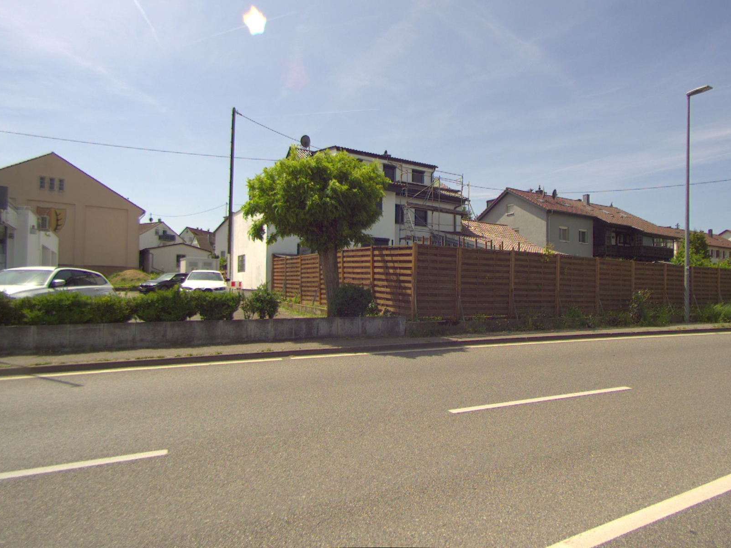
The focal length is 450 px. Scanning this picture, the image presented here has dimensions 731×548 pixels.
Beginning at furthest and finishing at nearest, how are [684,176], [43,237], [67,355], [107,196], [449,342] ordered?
[107,196]
[43,237]
[684,176]
[449,342]
[67,355]

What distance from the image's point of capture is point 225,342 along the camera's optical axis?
29.0 ft

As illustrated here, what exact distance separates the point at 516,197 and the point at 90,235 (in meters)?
43.2

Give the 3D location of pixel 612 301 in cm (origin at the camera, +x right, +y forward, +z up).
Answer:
(824, 1461, -89)

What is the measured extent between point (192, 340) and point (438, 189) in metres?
22.8

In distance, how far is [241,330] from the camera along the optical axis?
941 centimetres

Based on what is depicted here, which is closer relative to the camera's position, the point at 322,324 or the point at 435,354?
the point at 435,354

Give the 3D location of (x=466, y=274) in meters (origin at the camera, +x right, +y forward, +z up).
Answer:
(2.69, 11.78, -0.02)

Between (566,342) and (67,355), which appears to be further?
(566,342)

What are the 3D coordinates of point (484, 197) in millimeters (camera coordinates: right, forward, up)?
(12407, 46374, 7687)

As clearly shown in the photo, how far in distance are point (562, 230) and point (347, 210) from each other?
35113mm

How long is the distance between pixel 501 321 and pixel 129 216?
48.4m

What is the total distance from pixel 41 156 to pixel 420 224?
39.4 metres

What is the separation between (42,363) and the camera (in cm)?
690

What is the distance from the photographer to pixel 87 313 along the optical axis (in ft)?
27.4

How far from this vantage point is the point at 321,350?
862 cm

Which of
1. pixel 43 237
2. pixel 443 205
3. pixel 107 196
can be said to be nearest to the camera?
pixel 43 237

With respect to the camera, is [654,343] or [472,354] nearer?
[472,354]

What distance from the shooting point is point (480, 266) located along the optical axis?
12.0m

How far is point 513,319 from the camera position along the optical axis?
1222 cm

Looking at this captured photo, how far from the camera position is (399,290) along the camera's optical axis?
1146 cm

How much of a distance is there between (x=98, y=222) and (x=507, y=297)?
48391 millimetres

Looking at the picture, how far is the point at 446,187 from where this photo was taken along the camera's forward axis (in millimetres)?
31365
